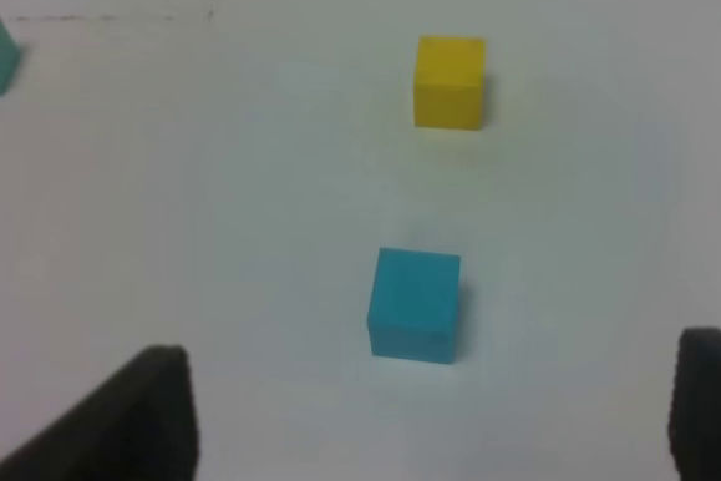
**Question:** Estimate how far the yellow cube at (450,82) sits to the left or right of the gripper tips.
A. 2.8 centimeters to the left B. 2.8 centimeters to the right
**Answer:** B

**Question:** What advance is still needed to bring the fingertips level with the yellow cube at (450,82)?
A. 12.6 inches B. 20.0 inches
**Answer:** A

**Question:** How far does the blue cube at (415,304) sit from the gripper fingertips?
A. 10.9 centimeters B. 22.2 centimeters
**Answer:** B

